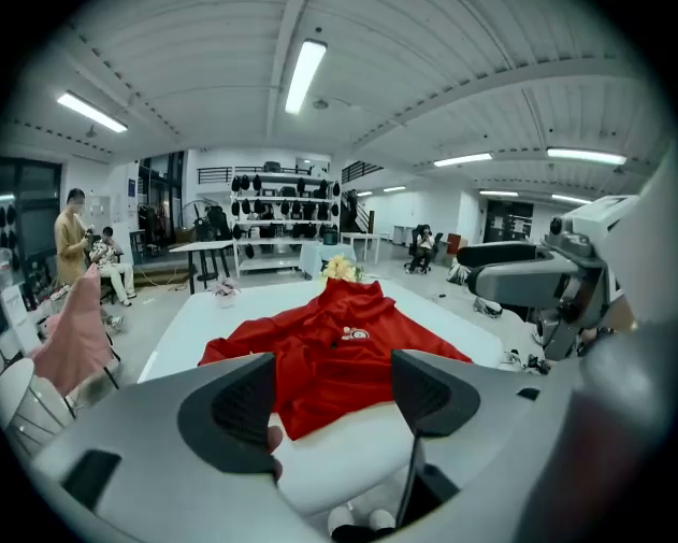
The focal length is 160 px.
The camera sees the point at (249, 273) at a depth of 2.92 meters.
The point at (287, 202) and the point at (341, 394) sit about 3.05 meters from each other.
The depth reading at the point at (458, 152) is 2.58 meters.
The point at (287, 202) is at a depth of 2.72 meters.
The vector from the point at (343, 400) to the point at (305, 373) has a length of 0.07 meters.
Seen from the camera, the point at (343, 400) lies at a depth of 0.19 meters.
